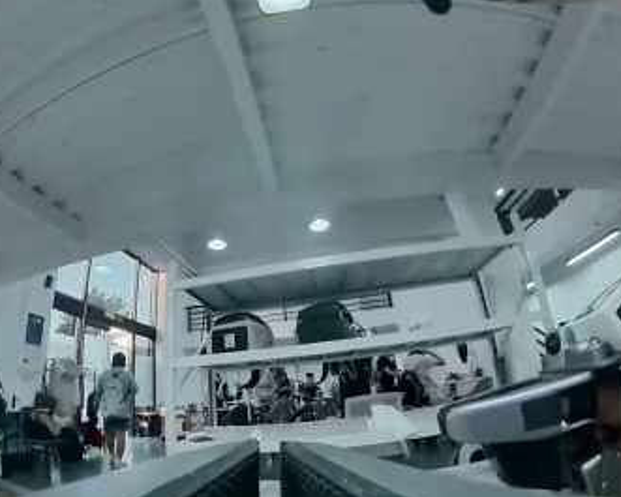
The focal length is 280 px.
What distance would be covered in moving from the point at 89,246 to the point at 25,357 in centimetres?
232.0

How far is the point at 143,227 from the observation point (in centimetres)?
240.8

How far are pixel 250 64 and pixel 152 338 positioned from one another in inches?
275.47

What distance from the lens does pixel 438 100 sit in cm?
195.1

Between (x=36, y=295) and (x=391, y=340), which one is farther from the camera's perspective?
(x=36, y=295)

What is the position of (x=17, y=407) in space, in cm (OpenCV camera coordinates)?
(-388.6, 196.0, 217.0)

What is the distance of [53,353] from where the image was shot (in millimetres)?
3266

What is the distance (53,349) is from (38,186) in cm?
325.8

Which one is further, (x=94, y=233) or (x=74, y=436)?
(x=74, y=436)

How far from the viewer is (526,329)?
166.8 cm

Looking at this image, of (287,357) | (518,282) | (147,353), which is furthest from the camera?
(147,353)

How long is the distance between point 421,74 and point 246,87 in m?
1.126

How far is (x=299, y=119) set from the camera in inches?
77.57

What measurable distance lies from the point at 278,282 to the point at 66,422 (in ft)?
14.176

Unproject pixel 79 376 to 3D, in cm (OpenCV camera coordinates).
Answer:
(-372.6, 194.5, 334.6)

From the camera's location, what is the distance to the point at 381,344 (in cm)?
127.4

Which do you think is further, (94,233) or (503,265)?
(94,233)

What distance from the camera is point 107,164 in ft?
6.145

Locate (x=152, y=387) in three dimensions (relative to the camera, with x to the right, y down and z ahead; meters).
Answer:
(-3.915, 3.391, 5.793)

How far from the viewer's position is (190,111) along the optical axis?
1726 millimetres

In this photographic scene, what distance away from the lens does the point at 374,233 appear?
22.075ft

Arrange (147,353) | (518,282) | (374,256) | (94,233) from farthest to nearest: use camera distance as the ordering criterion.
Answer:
(147,353)
(94,233)
(518,282)
(374,256)

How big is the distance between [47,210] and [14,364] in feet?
8.433
